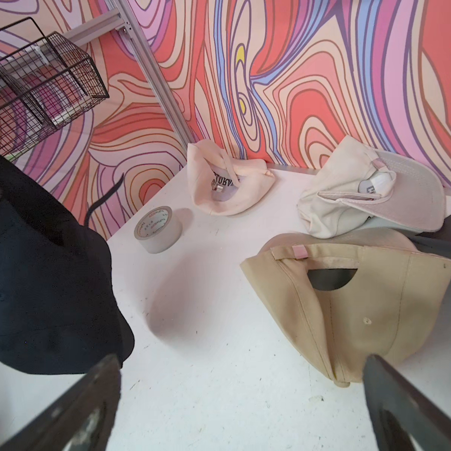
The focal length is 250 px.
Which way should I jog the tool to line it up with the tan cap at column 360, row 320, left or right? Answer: Right
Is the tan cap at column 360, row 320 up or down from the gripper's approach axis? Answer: Down
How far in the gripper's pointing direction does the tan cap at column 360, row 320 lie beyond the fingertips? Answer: Around 15.4 centimetres
